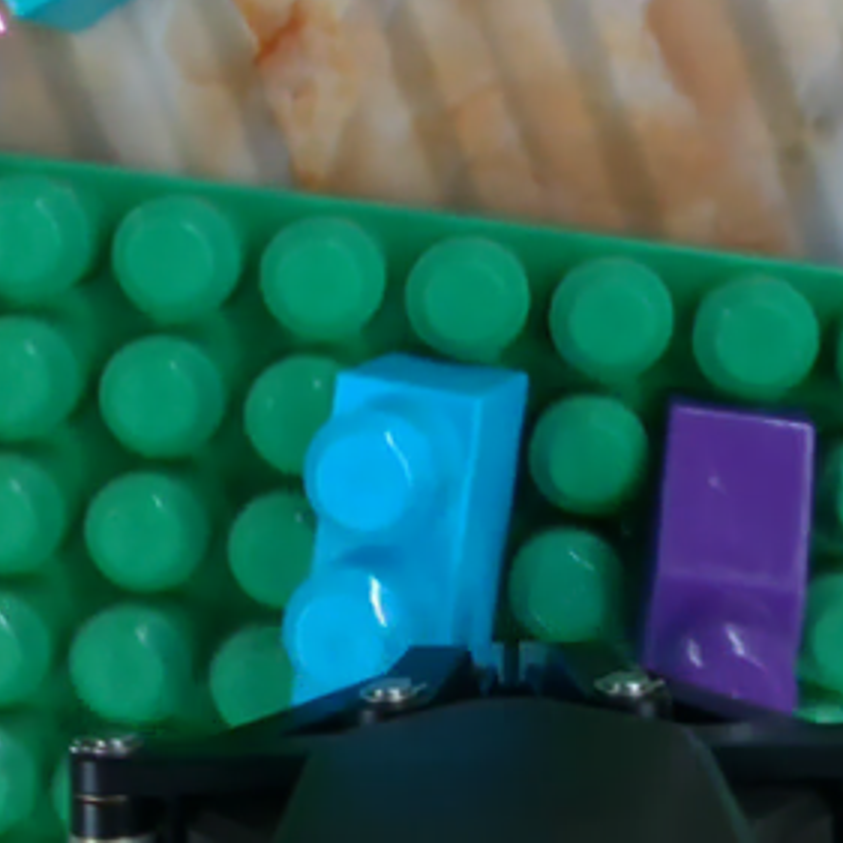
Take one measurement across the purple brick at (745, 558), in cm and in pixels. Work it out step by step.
Actual size ≈ 3.1 cm
Edges: (657, 548), (806, 565)
Size in the image = √((806 - 657)² + (565 - 548)²) = 150 px
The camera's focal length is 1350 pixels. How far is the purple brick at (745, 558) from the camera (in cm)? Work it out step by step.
Distance = focal length · actual size / size in the image = 1350 · 3.1 / 150 = 27.9 cm
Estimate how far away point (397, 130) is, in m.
0.329
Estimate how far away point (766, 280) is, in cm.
29.6
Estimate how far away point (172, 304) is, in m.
0.292
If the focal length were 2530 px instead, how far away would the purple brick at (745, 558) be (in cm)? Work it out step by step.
Distance = focal length · actual size / size in the image = 2530 · 3.1 / 150 = 52.3 cm
